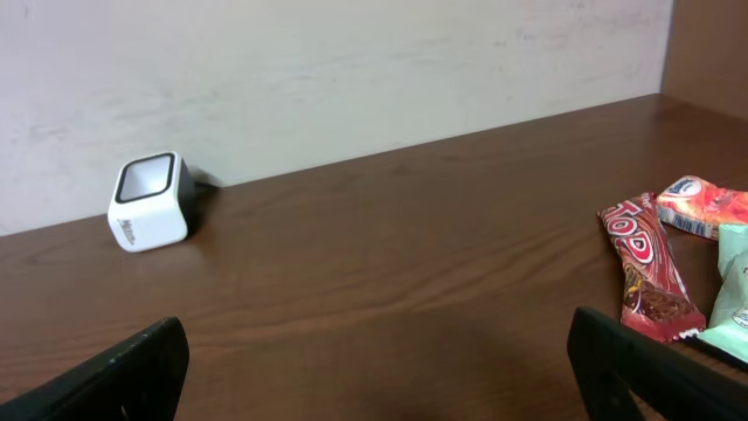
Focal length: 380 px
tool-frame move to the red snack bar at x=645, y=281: Right by 7.9 inches, down by 3.6 inches, forward by 6.2 inches.
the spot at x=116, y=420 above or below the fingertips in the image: Below.
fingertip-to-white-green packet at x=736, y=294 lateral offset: Right by 9.1 inches.
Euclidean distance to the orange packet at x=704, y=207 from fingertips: 14.8 inches.
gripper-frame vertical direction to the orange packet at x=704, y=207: Down.
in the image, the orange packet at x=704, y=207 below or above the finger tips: Above.
